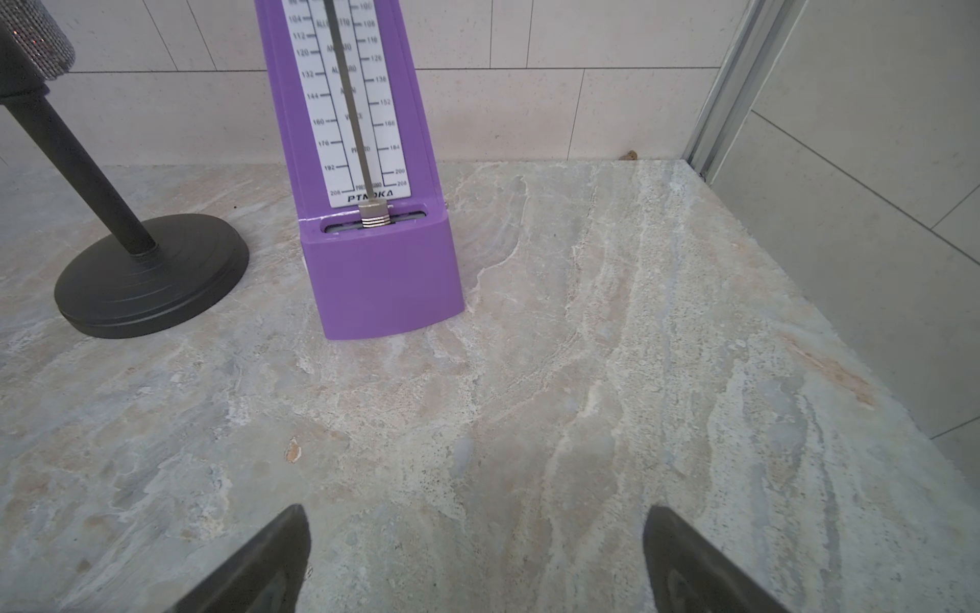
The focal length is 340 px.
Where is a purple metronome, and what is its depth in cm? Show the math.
Location: (375, 239)
Endpoints: (289, 173), (431, 146)
Apparent size = √((431 − 289)² + (173 − 146)²) = 145 px
Physical size ≈ 7.5 cm
Distance = focal length × physical size ÷ apparent size = 340 × 7.5 ÷ 145 = 17.6 cm
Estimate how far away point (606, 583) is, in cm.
14.7
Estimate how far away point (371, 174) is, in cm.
18.5
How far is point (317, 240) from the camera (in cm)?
18.7
